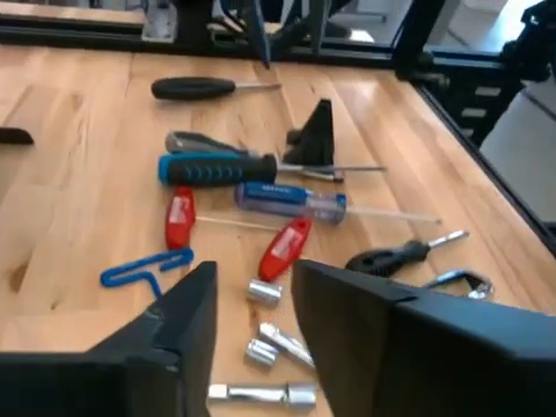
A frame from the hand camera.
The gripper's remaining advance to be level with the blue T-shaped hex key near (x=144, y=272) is 17.5 cm.
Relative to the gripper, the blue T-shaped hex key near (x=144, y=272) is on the left.
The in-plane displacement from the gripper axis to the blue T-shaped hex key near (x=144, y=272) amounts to 7.8 cm to the left and 9.6 cm down.
